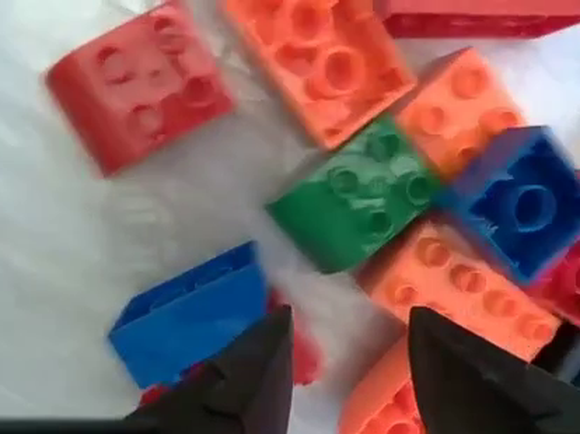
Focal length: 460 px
<question>Checking: how far is the green block near (348, 209) from the orange block near (460, 112) in meters? A rough figure will do.</question>
<answer>0.04 m.</answer>
<question>What width must the gripper clear to close on the green block near (348, 209) in meters? A rough figure will do.</question>
<answer>0.03 m.</answer>
<question>How wide is the orange block near (460, 112) where the fingers would close on it in meters? A rough figure will do.</question>
<answer>0.03 m.</answer>
<question>Could you tell me how long the green block near (348, 209) is in the real world in meters? A rough figure will do.</question>
<answer>0.05 m.</answer>
<question>Find the depth of the green block near (348, 209). Use meters. A rough figure will do.</question>
<answer>0.14 m.</answer>
